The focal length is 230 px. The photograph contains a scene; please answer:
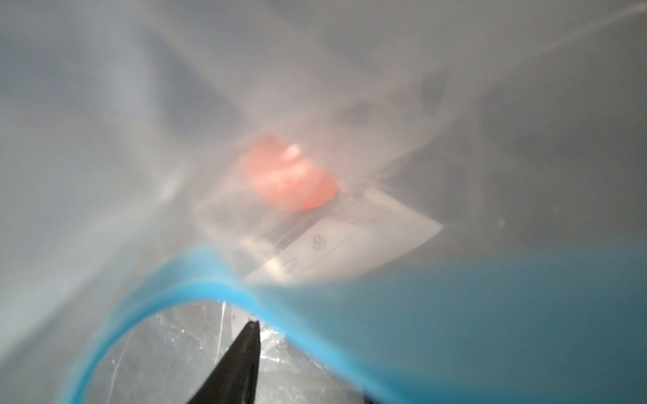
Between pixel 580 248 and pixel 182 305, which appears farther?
pixel 182 305

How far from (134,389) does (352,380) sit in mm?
161

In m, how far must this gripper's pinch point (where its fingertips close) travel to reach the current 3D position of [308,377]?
0.056

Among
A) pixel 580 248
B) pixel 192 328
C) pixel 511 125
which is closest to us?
pixel 580 248

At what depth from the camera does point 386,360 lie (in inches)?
5.11

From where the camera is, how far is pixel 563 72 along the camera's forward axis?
0.150m

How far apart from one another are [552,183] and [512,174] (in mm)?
18

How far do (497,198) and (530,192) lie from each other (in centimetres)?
1.6

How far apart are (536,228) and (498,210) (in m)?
0.018

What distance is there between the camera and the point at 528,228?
12.3 cm

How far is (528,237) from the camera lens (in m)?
0.121

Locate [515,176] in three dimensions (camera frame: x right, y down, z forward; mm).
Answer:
(121, -14, 135)

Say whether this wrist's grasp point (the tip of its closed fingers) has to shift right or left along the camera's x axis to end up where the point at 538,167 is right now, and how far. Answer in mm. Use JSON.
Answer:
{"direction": "right", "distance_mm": 132}

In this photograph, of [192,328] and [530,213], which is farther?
[192,328]

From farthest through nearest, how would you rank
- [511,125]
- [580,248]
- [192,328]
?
[192,328] → [511,125] → [580,248]

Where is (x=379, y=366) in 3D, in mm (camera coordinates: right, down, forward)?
(38, 87, 129)

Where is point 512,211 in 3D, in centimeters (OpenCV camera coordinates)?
(11.3, 0.5, 12.8)

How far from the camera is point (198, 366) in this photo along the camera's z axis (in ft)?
0.509

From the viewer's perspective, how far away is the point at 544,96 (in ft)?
0.486

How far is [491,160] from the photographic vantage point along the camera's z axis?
0.469 ft

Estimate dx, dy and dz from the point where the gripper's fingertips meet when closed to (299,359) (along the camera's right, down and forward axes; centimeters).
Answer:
(-0.9, 3.8, 4.1)

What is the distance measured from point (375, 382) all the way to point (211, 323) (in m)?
0.138

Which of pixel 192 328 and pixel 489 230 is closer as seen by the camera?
pixel 489 230

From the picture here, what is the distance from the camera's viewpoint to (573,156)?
0.129m

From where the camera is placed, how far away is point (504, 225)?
127mm

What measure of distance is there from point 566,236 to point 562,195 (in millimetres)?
22

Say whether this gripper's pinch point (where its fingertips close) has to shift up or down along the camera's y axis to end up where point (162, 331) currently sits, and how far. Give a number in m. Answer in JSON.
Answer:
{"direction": "down", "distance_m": 0.043}
